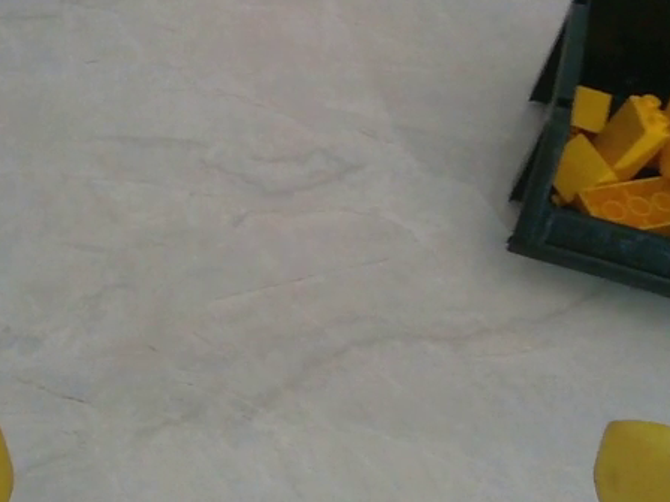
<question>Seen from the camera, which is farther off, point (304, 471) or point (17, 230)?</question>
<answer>Point (17, 230), it's more distant.</answer>
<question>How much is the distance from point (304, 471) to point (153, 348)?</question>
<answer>I'd say 9.6 cm.</answer>
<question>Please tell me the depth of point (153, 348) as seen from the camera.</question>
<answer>Its depth is about 29.2 cm.</answer>
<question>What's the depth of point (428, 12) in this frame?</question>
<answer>45.3 cm.</answer>
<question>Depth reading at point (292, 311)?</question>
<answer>Somewhere near 30.9 cm.</answer>
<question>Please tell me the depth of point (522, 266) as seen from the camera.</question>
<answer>Estimated at 33.3 cm.</answer>
